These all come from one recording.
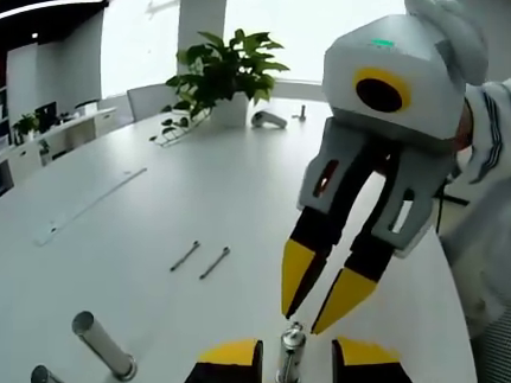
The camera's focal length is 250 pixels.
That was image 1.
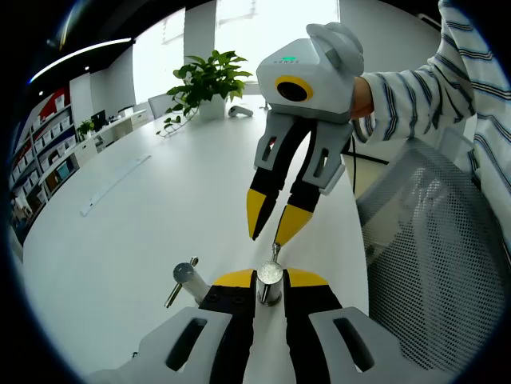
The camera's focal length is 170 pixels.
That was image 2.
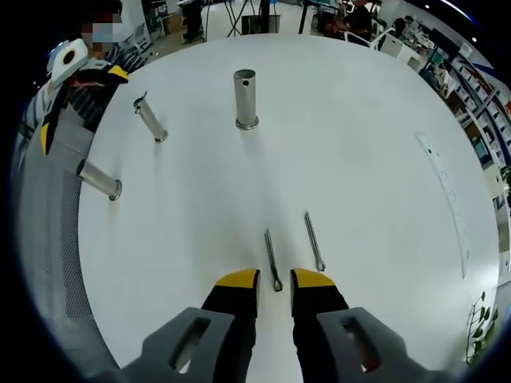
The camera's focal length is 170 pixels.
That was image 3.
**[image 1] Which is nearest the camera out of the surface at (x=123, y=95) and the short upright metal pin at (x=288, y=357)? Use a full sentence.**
Looking at the surface at (x=123, y=95) and the short upright metal pin at (x=288, y=357), the camera sits closer to the short upright metal pin at (x=288, y=357).

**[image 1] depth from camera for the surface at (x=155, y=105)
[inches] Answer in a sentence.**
The camera's distance to the surface at (x=155, y=105) comes out to 63.0 inches.

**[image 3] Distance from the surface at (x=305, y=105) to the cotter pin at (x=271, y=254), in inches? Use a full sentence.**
Between the cotter pin at (x=271, y=254) and the surface at (x=305, y=105), the distance is 7.2 inches.

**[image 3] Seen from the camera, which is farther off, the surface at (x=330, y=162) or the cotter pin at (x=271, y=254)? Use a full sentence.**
Between the surface at (x=330, y=162) and the cotter pin at (x=271, y=254), the more distant from the lens is the surface at (x=330, y=162).

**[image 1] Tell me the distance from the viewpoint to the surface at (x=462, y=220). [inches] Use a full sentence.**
The surface at (x=462, y=220) has a depth from the camera of 10.1 inches.

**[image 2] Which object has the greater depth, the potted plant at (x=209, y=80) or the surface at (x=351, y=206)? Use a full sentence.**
Of the potted plant at (x=209, y=80) and the surface at (x=351, y=206), the one with the larger depth is the potted plant at (x=209, y=80).

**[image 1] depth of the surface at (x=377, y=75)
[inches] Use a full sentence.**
In camera coordinates, the surface at (x=377, y=75) has a depth of 3.6 inches.

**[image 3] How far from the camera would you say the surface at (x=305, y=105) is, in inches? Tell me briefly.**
The surface at (x=305, y=105) sits 7.7 inches from the camera.

